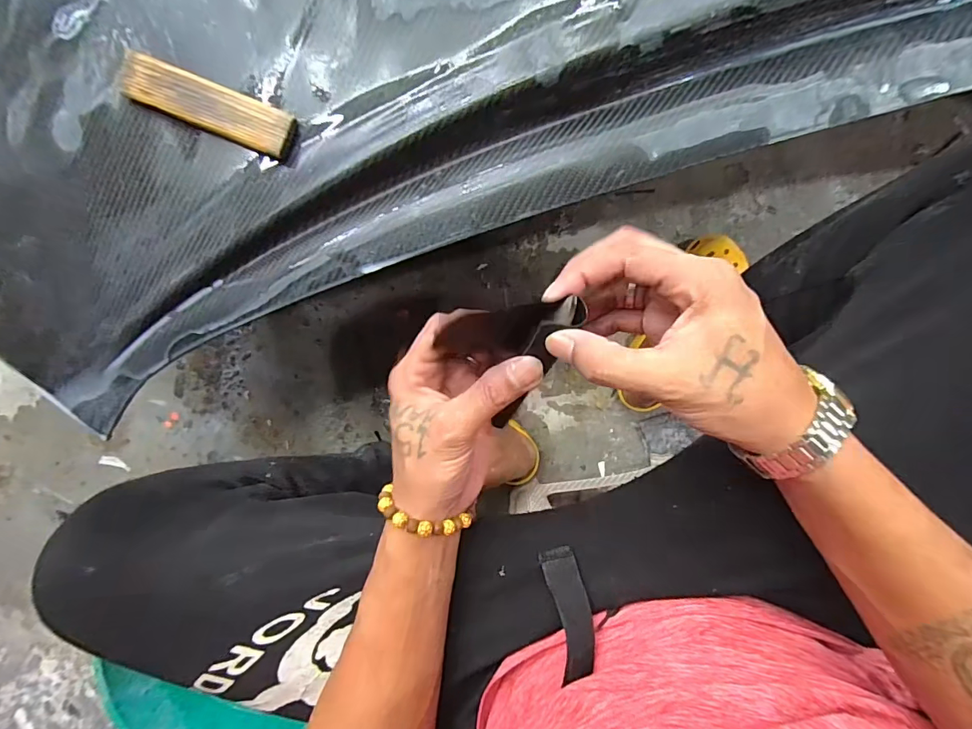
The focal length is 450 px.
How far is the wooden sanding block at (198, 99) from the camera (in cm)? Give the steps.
Edge pixels: (120, 69), (294, 142)
Physical span ≈ 15.9 cm
Span in pixels = sqrt((294 - 120)^2 + (142 - 69)^2) = 189 px
Distance from the camera = focal length * physical span / span in pixels = 450 * 15.9 / 189 = 37.9 cm
